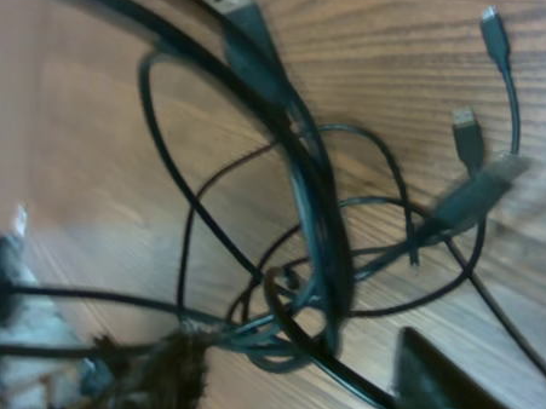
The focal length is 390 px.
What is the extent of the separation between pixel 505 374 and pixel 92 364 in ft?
1.763

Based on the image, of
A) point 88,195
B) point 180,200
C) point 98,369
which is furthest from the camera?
point 88,195

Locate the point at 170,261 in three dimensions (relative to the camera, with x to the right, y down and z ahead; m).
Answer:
(-0.124, 0.070, 0.492)

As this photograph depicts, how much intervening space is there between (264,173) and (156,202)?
194mm

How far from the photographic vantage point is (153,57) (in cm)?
51.6

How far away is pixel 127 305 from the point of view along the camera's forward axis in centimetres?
56.4

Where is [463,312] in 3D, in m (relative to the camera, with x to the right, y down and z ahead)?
(0.127, 0.072, 0.252)

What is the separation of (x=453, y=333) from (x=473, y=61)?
7.19 inches

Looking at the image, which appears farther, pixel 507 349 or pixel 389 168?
pixel 389 168

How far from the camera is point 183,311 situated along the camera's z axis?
1.550 ft

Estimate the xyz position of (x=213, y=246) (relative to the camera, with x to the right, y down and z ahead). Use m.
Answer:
(-0.063, 0.045, 0.434)

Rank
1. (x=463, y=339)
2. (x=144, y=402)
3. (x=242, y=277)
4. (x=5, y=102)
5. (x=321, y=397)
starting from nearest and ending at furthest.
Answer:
(x=144, y=402) < (x=463, y=339) < (x=321, y=397) < (x=242, y=277) < (x=5, y=102)

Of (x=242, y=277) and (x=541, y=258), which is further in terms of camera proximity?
(x=242, y=277)

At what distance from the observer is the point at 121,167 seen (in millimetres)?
577

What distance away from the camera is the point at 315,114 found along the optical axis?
0.337 metres

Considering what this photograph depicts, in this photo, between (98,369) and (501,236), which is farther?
(98,369)

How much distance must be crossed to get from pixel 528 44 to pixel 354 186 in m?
0.150

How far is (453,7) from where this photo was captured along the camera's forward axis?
25.5 centimetres

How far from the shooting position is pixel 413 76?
0.901 ft

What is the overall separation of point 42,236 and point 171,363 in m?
0.843

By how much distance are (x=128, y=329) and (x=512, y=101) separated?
21.20 inches

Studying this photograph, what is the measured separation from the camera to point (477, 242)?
24.5 cm

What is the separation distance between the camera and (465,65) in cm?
25.0
